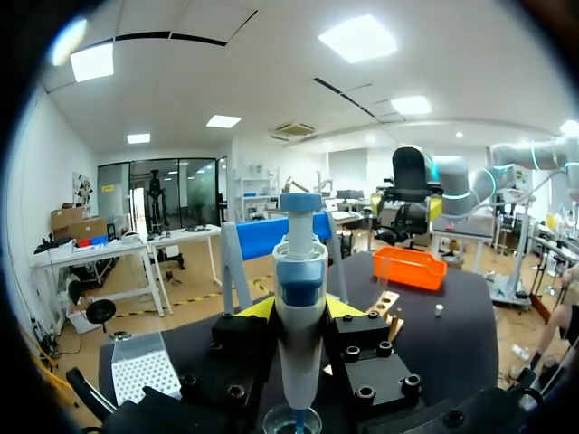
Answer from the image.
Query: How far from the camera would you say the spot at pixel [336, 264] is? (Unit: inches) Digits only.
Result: 20.1
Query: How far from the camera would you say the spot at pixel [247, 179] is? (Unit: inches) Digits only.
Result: 185.0
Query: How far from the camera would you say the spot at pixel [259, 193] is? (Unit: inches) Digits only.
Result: 203.5
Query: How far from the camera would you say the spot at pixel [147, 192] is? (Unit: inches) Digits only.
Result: 88.3
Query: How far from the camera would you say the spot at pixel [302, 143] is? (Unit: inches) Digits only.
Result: 197.6
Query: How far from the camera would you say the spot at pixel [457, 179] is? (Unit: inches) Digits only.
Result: 13.5
